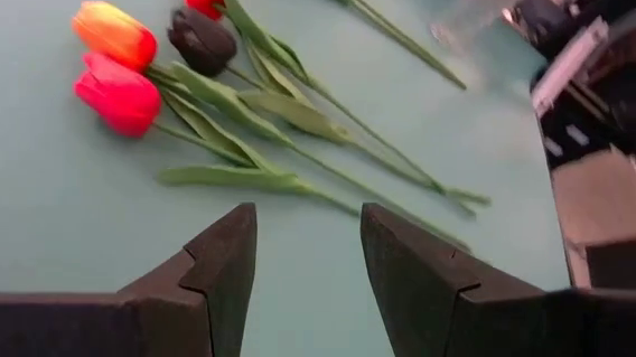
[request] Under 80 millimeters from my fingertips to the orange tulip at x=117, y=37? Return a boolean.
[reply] false
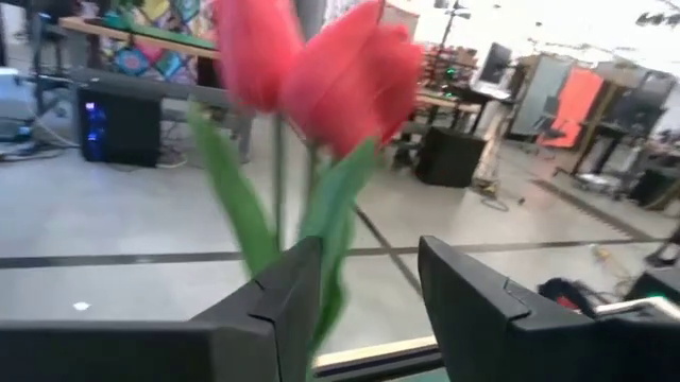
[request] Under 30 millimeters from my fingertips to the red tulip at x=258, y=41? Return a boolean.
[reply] false
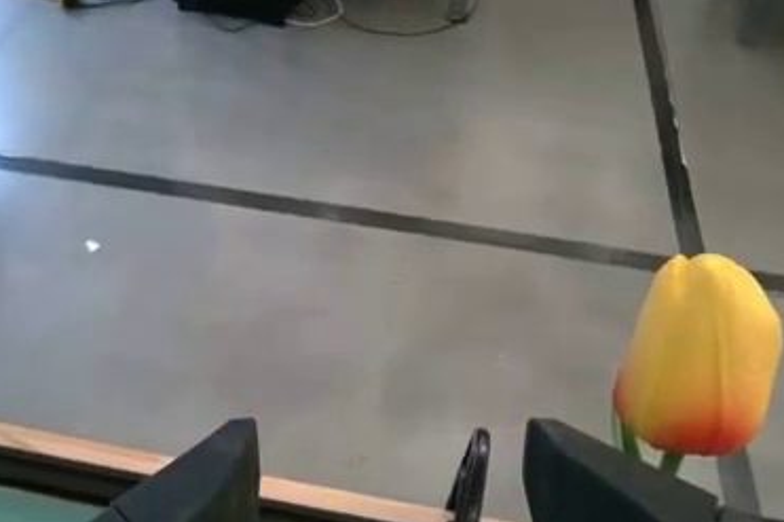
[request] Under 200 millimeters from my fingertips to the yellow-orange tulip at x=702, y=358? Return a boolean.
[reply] true
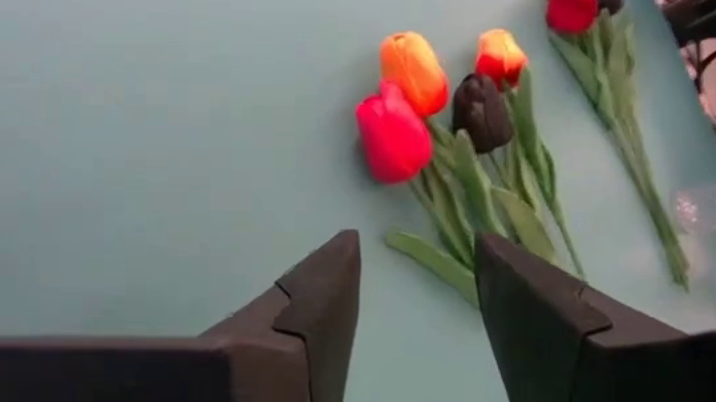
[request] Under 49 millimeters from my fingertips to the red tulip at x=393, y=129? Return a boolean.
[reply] false
